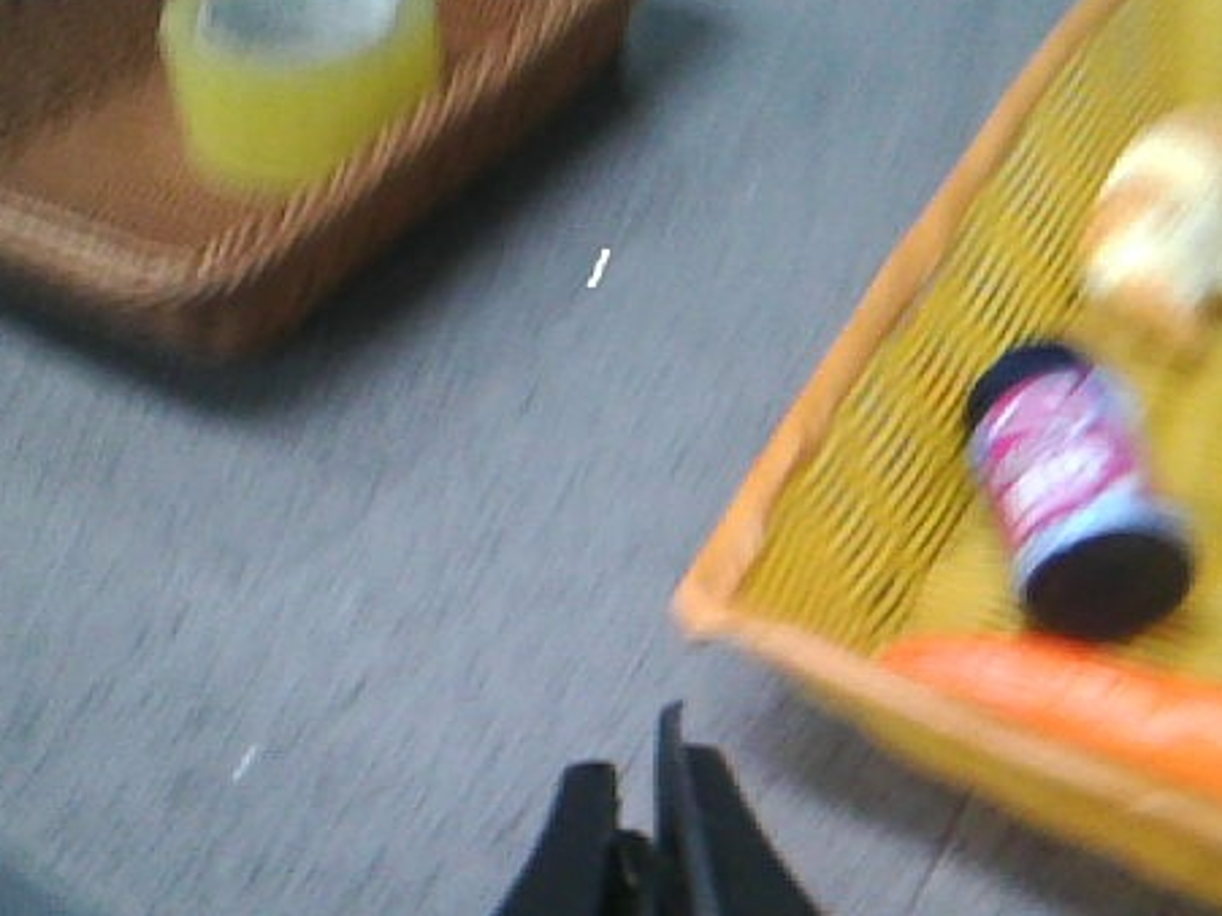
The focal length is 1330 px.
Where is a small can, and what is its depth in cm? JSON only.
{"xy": [1098, 546], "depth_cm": 34.9}
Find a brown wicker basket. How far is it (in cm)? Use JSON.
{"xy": [1, 112], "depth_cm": 58.1}
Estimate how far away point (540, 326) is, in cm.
50.6
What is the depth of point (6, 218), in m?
0.447
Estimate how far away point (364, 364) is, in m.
0.492
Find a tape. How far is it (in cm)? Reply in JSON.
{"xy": [296, 39], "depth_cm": 55.9}
